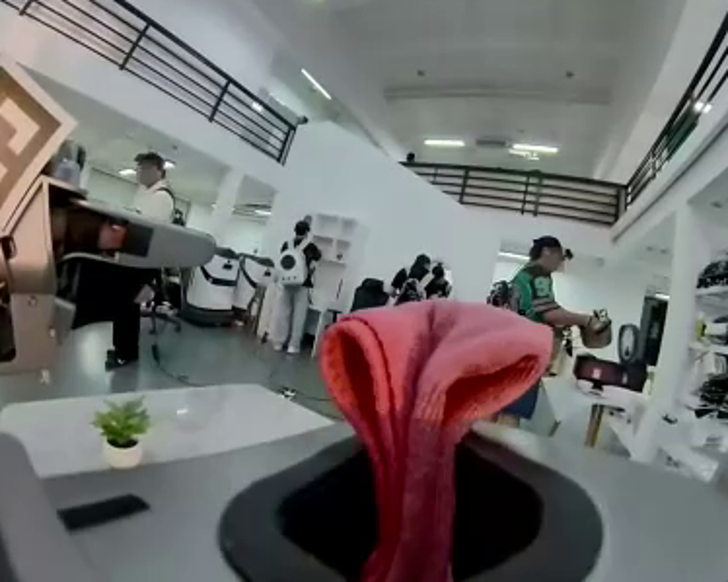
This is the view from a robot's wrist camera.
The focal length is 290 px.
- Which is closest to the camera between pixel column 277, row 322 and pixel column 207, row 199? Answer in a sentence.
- Pixel column 277, row 322 is closer to the camera.
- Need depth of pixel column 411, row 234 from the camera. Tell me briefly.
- About 372 cm from the camera.
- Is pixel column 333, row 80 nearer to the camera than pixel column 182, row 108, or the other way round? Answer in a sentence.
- The closer one is pixel column 182, row 108.
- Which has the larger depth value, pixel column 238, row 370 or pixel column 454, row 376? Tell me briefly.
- Pixel column 238, row 370, by depth.
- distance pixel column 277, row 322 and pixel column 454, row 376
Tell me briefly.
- Looks like 389 cm.
